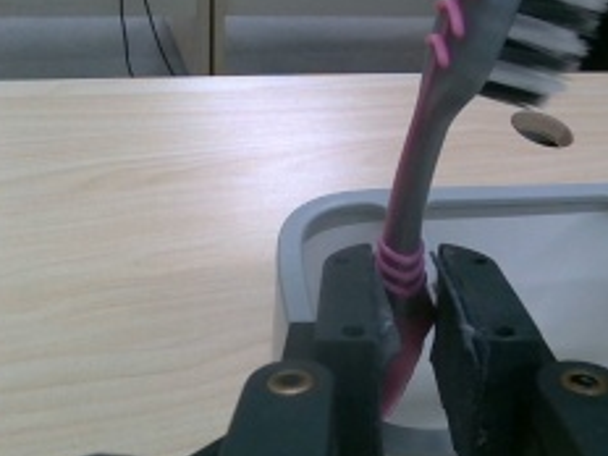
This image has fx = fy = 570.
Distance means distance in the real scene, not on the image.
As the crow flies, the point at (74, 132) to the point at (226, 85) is 4.4 in.
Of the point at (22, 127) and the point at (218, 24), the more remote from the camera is the point at (218, 24).
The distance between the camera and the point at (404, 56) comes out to 74.4 in.
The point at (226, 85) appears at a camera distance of 16.2 in.
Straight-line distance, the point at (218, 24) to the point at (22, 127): 48.0 in.
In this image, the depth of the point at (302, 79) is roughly 17.0 in.
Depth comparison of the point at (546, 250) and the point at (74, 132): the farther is the point at (74, 132).
